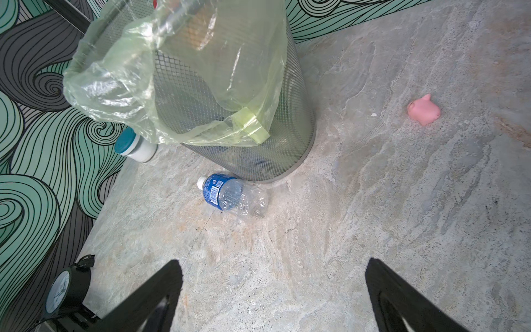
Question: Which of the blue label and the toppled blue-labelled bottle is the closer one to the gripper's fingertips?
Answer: The toppled blue-labelled bottle

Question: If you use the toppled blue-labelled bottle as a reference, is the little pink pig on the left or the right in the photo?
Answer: Right

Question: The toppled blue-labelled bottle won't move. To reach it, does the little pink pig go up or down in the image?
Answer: Down

